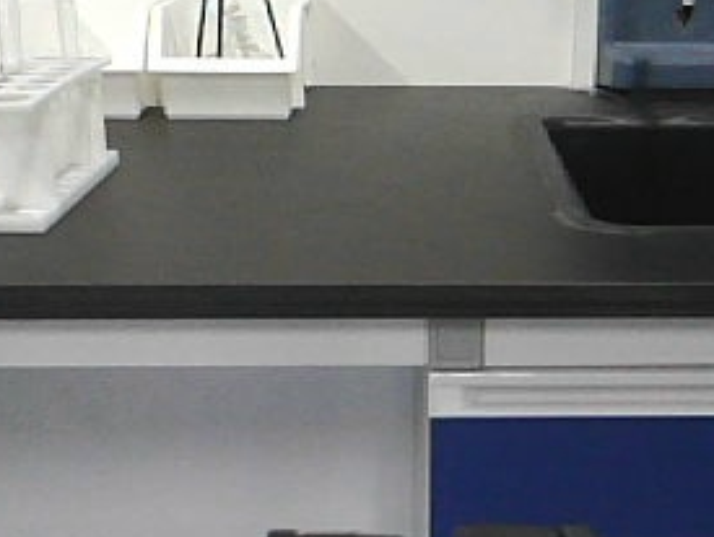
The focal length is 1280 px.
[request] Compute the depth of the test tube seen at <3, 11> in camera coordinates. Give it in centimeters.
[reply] 102.8 centimetres.
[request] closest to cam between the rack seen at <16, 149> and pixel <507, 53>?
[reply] The rack seen at <16, 149>.
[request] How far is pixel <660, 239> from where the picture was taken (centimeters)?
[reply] 92.9 centimetres.
